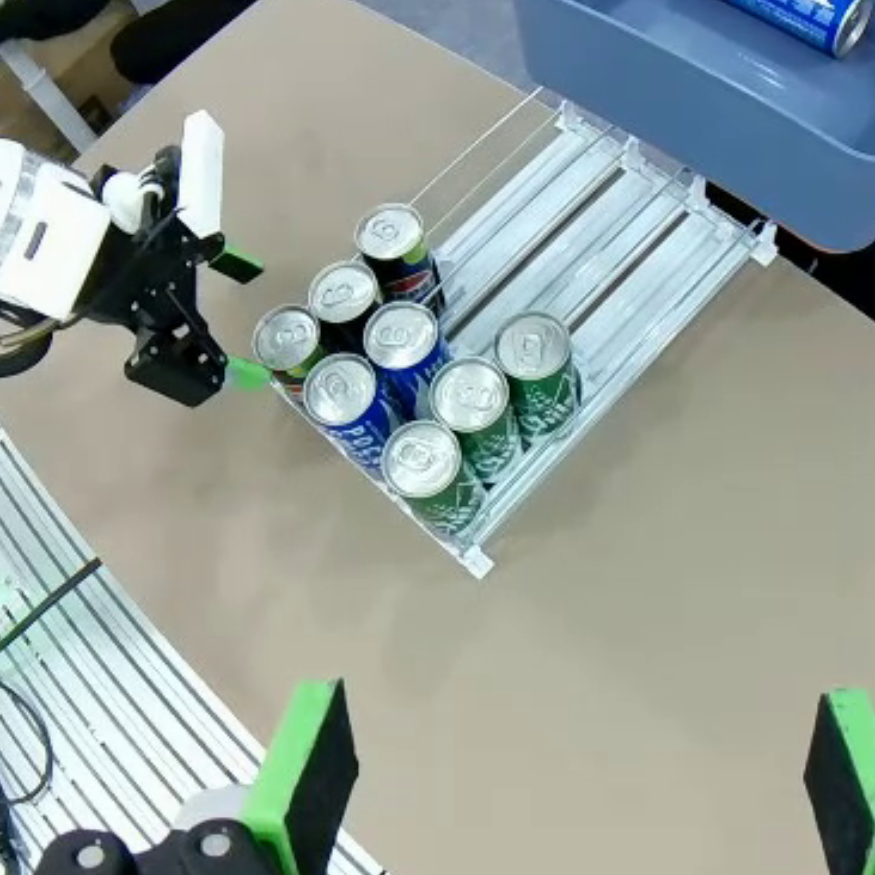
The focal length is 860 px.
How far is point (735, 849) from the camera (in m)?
0.58
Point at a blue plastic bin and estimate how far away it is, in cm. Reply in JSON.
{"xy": [821, 139], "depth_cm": 43.1}
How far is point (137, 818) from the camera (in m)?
0.74
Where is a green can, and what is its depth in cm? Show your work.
Pixel: (429, 474)
Opposite edges: (407, 501), (460, 452)
Apparent size = √((460 - 407)² + (501 - 452)²) = 72 px
Actual size ≈ 4.6 cm
Distance = focal length · actual size / apparent size = 860 · 4.6 / 72 = 54.9 cm
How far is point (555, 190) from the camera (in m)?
0.75
